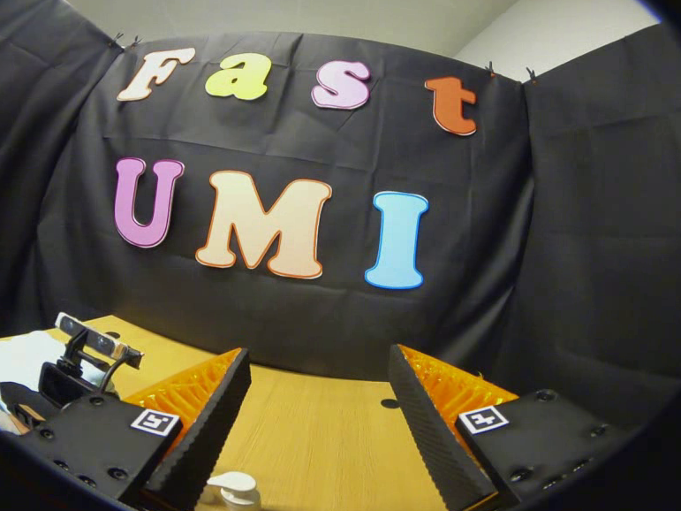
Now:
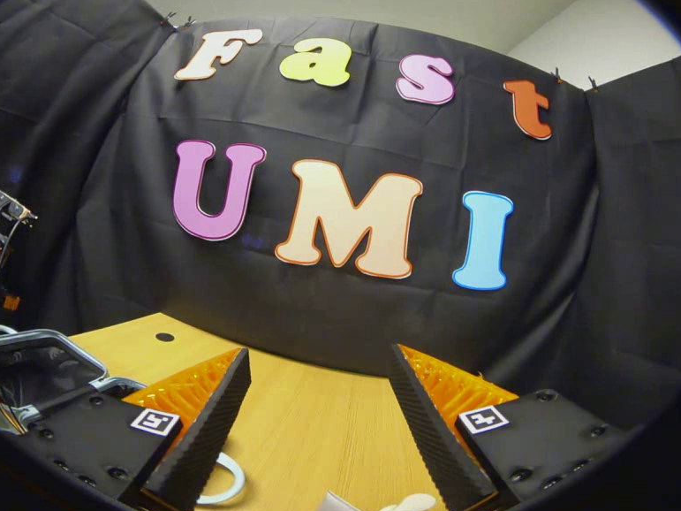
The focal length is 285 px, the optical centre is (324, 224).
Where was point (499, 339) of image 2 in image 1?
[425, 338]
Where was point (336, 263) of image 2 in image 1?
[250, 265]
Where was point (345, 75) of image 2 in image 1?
[263, 88]
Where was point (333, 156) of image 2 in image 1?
[247, 167]
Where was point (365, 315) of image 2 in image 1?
[281, 313]
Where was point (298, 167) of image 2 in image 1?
[214, 178]
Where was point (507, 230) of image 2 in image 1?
[422, 228]
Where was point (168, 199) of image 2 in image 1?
[110, 211]
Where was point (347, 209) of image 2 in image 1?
[258, 215]
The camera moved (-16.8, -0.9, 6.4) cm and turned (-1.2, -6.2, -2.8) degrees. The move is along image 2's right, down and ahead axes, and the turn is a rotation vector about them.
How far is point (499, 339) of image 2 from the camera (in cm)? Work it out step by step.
Same point in image 1: (425, 338)
Lens distortion: too large to triangulate
Depth ≈ 72.4 cm
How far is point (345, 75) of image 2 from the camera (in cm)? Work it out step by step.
Same point in image 1: (263, 88)
Lens distortion: too large to triangulate
Depth ≈ 87.7 cm
